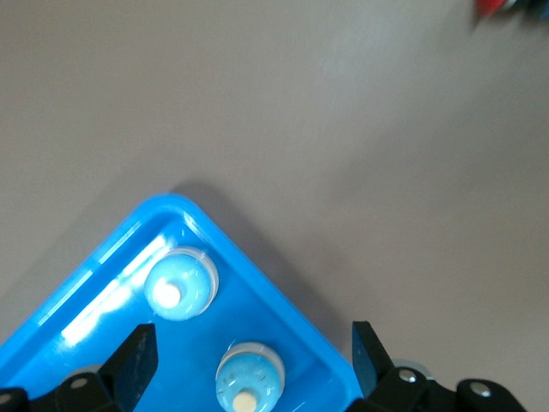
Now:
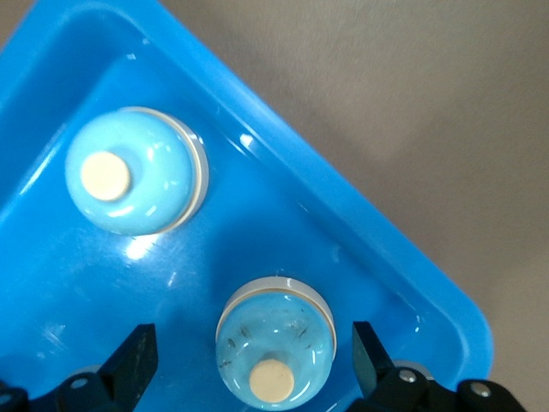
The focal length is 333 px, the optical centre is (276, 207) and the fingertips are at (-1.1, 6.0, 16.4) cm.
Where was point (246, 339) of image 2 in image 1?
[233, 379]
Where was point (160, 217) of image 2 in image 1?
[193, 312]
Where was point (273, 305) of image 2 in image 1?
[249, 361]
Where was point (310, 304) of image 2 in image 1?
[269, 362]
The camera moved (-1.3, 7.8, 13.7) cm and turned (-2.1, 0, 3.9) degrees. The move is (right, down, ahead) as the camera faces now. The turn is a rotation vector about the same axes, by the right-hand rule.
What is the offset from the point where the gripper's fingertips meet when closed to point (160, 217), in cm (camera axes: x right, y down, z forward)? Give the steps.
Same point in image 1: (193, 312)
Lens distortion: small
Without the rotation = (193, 312) rotated by (2.1, 0, -3.9) degrees = (201, 304)
Parallax in y = 304 - 217 = 87 px
Pixels from centre = 304 - 207 = 97 px
Depth = (focal length * move down - pixels from centre * move ahead) / parallax = (333 * 7.8 - 97 * 13.7) / 87 = (2597.4 - 1328.9) / 87 = 1268.5 / 87 = 14.6 cm
Right of the camera = (x - centre x) * depth / focal length = (160 - 276) * 14.6 / 333 = -5.1 cm
Down from the camera = (y - centre y) * depth / focal length = (217 - 207) * 14.6 / 333 = 0.4 cm
From the fingertips = (right, down, depth) - fingertips = (-5.1, 0.4, 14.6) - (-1.1, 6.0, 16.4) = (-4.0, -5.6, -1.8) cm
Would the fingertips close on that exact spot? no
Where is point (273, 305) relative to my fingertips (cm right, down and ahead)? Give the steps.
Same point in image 1: (249, 361)
Lens distortion: small
Without the rotation = (249, 361) rotated by (2.1, 0, -3.9) degrees = (259, 348)
Parallax in y = 348 - 305 = 43 px
Pixels from centre = 348 - 207 = 141 px
Depth = (focal length * move down - pixels from centre * move ahead) / parallax = (333 * 7.8 - 141 * 13.7) / 43 = (2597.4 - 1931.7) / 43 = 665.7 / 43 = 15.5 cm
Right of the camera = (x - centre x) * depth / focal length = (273 - 276) * 15.5 / 333 = -0.1 cm
Down from the camera = (y - centre y) * depth / focal length = (305 - 207) * 15.5 / 333 = 4.6 cm
From the fingertips = (right, down, depth) - fingertips = (-0.1, 4.6, 15.5) - (-1.1, 6.0, 16.4) = (1.0, -1.4, -0.9) cm
Would the fingertips close on that exact spot? maybe
